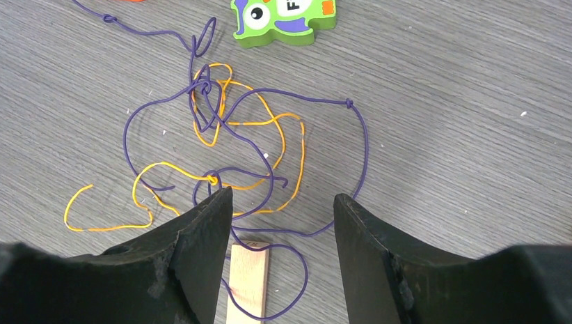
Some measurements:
The range from the camera to point (176, 134) is twenty-three centimetres.
In the real scene, point (296, 109) and point (543, 148) are separated by sixteen centimetres, point to point.
In this photo, of point (543, 148) and point (229, 194), the more distant one is point (543, 148).
Point (110, 25) sits twenty-four centimetres from the camera.
Along the camera's viewing axis, point (67, 102) is twenty-four centimetres out.
From where the picture was taken, point (296, 109) is about twenty-two centimetres away.
